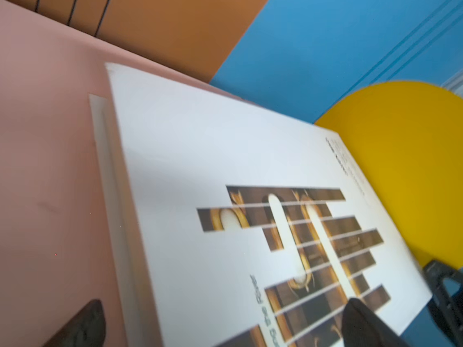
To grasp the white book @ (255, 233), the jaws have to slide right.
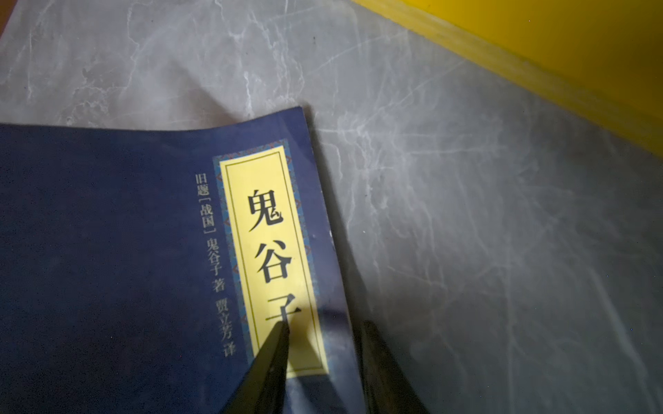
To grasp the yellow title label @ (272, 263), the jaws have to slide left.
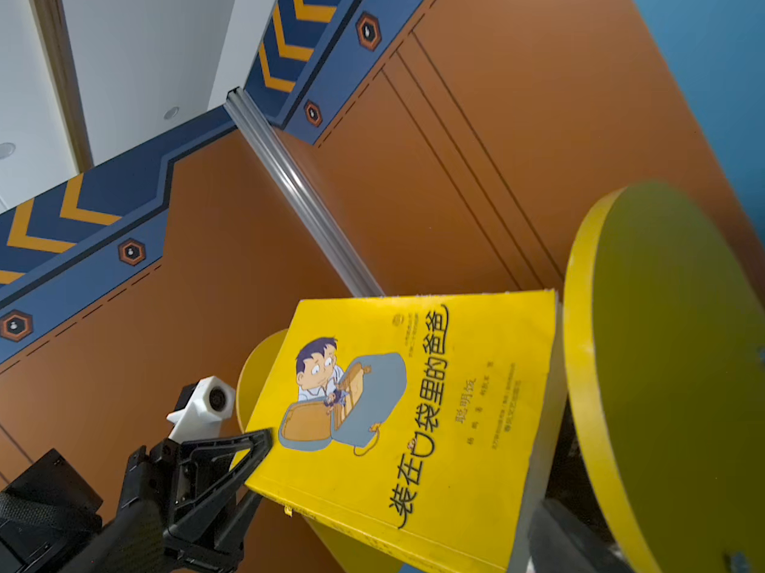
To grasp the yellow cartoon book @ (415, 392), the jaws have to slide right.
